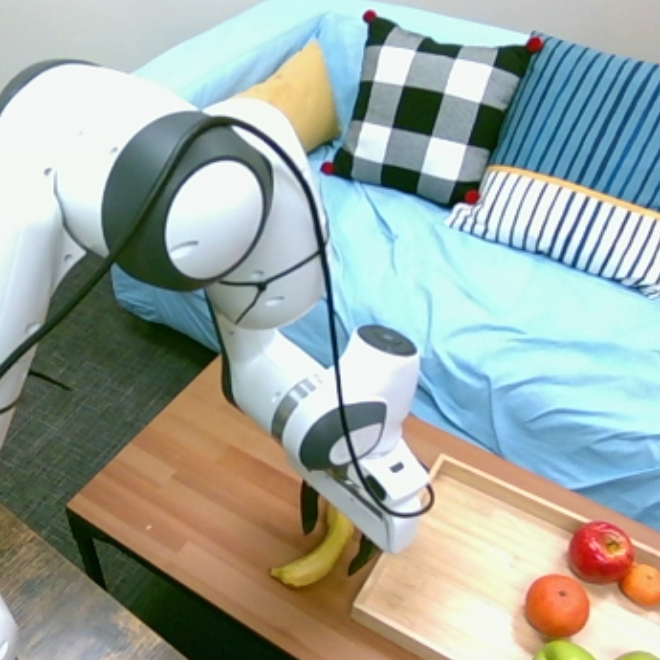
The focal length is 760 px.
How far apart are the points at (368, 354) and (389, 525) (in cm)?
21.4
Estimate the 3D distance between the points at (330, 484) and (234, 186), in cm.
58.7
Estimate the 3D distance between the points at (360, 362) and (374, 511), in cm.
20.6
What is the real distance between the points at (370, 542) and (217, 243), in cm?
59.2
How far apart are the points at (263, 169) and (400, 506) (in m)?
0.520
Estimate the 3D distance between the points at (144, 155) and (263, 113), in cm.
15.1
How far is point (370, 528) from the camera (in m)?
0.918
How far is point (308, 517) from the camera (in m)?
1.032
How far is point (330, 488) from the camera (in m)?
0.961
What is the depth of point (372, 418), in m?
0.786
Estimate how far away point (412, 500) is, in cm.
88.0
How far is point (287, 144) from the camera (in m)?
0.536
